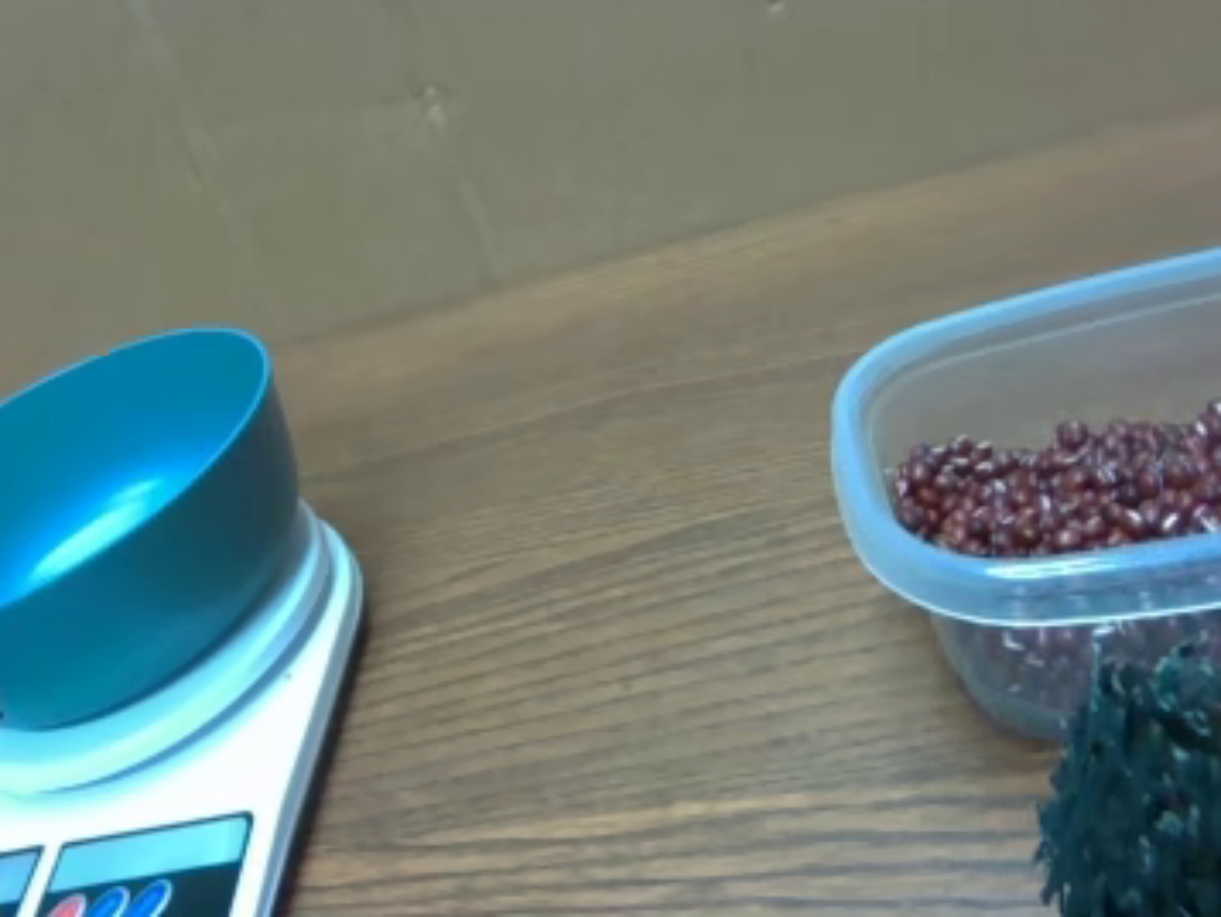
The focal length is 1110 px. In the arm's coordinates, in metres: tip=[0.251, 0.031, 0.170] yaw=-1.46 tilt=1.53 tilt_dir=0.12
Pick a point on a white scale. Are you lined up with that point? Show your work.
White scale: pixel (141, 816)
Going straight down, the gripper lands: below the picture
Offset right in the picture ~ -0.185 m
Offset up in the picture ~ 0.162 m
Picture right, in the arm's axes = (cos(yaw), sin(yaw)) = (cos(-1.46), sin(-1.46)) = (0.111, -0.994)
Picture up, in the arm's axes = (-sin(yaw), cos(yaw)) = (0.994, 0.111)
Move = offset right * picture right + offset up * picture up = -0.185 * (0.111, -0.994) + 0.162 * (0.994, 0.111) = (0.140, 0.202) m
New position = tip + move = (0.251, 0.031) + (0.140, 0.202) = (0.391, 0.233) m
Length of the move = sqrt(0.140**2 + 0.202**2) = 0.246 m
Lined up (within 0.02 m)? 0.246 >= 0.02, so no
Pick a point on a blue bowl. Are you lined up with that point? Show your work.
Blue bowl: pixel (124, 556)
Going straight down, the gripper lands: below the picture
Offset right in the picture ~ -0.159 m
Offset up in the picture ~ 0.188 m
Picture right, in the arm's axes = (cos(yaw), sin(yaw)) = (cos(-1.46), sin(-1.46)) = (0.111, -0.994)
Picture up, in the arm's axes = (-sin(yaw), cos(yaw)) = (0.994, 0.111)
Move = offset right * picture right + offset up * picture up = -0.159 * (0.111, -0.994) + 0.188 * (0.994, 0.111) = (0.169, 0.179) m
New position = tip + move = (0.251, 0.031) + (0.169, 0.179) = (0.420, 0.210) m
Length of the move = sqrt(0.169**2 + 0.179**2) = 0.246 m
Lined up (within 0.02 m)? 0.246 >= 0.02, so no
